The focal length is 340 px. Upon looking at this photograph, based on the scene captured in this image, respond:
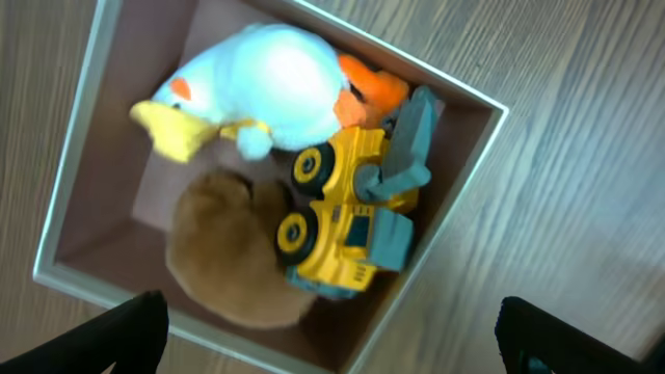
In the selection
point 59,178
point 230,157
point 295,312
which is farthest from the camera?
point 230,157

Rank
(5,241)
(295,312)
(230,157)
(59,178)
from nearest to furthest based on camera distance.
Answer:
(59,178)
(295,312)
(230,157)
(5,241)

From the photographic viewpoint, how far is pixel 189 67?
19.8cm

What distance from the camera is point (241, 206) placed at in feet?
0.702

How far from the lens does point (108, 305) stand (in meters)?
0.192

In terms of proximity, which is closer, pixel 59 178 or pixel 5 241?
pixel 59 178

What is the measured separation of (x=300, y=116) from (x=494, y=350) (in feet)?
0.920

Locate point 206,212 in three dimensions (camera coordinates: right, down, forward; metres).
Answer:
(-0.078, 0.015, 0.205)

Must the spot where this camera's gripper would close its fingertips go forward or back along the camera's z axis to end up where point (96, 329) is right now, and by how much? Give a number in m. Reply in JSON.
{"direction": "back", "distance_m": 0.026}

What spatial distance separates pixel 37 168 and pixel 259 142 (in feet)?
0.680

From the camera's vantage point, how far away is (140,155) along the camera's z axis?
0.240m

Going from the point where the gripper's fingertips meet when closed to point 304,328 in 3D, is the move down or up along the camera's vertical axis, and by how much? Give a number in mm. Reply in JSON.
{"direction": "down", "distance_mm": 64}

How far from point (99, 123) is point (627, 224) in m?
0.379

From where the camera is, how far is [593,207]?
26.6cm

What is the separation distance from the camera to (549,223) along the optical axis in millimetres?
271

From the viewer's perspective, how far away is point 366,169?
0.612 ft

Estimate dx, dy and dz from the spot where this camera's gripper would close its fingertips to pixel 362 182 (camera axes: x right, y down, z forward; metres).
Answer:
(0.016, -0.037, 0.092)

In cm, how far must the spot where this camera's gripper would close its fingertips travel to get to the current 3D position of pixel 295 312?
12.7

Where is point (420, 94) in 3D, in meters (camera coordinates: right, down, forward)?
(0.048, -0.053, 0.188)

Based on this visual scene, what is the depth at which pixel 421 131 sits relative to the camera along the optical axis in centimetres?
17.8

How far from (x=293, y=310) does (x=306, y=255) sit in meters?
0.042

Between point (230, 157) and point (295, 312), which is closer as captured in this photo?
point (295, 312)

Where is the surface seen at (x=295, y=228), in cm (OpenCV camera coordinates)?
(-2.3, 2.4, 20.2)

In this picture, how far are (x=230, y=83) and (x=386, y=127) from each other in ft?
0.297

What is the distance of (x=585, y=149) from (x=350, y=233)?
20.1 centimetres

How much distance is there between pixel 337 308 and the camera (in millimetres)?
249
